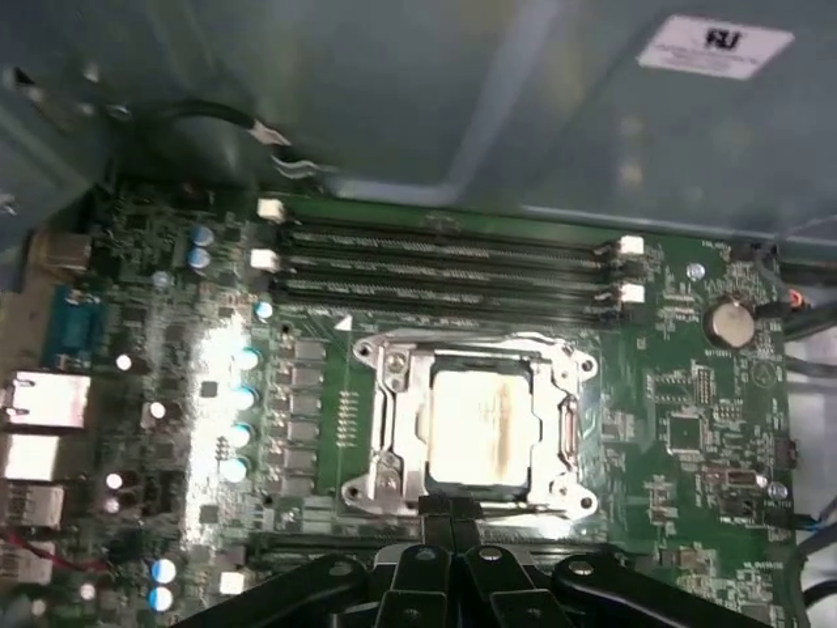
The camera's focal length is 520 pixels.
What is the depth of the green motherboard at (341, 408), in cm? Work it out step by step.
Physical size ~ 28.7 cm
Endpoints: (88, 404), (786, 415)
Size in the image = sqrt((786 - 88)**2 + (415 - 404)**2) = 698 px
Depth = focal length * physical size / size in the image = 520 * 28.7 / 698 = 21.4 cm
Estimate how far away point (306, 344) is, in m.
0.204
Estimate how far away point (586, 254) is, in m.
0.228
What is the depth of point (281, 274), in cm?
20.5
